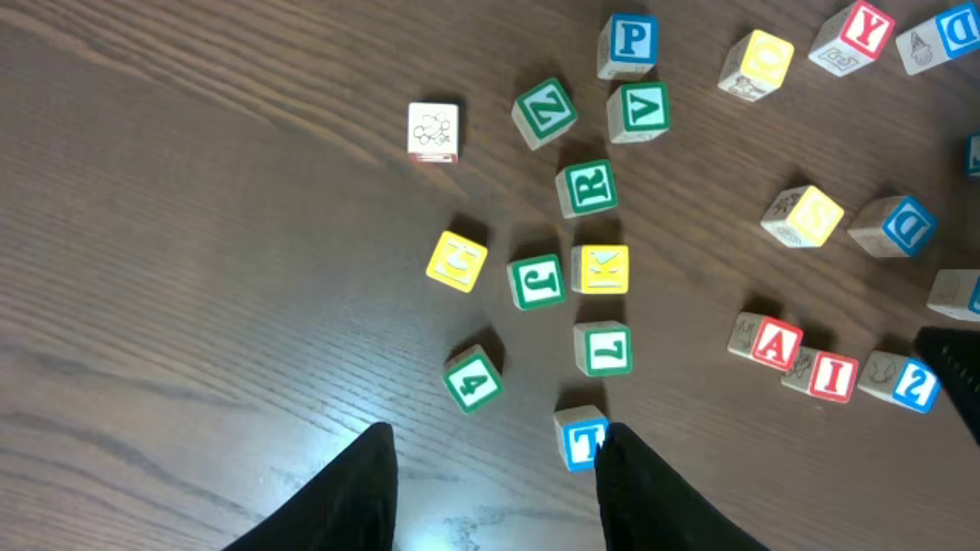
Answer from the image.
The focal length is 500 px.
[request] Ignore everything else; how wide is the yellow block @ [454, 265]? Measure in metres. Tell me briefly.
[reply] The yellow block @ [454, 265] is approximately 0.030 m in width.
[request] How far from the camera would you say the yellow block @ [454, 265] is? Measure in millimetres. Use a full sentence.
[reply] Relative to the camera, the yellow block @ [454, 265] sits at a depth of 306 mm.
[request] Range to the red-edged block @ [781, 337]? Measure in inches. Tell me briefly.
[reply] The red-edged block @ [781, 337] is at a depth of 12.7 in.
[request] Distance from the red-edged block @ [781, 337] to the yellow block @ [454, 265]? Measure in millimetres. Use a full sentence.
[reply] The actual distance between the yellow block @ [454, 265] and the red-edged block @ [781, 337] is close to 218 mm.
